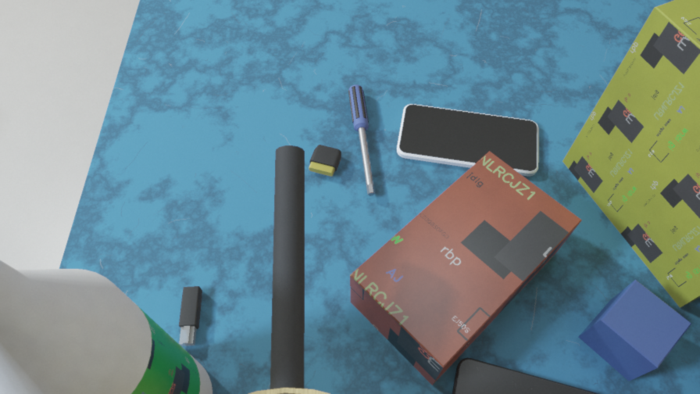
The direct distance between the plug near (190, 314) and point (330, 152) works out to 21 centimeters.
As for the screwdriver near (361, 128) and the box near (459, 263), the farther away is the screwdriver.
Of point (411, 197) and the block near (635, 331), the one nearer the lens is the block near (635, 331).
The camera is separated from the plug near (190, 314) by 45 centimeters.
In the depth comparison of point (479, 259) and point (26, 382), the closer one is point (26, 382).
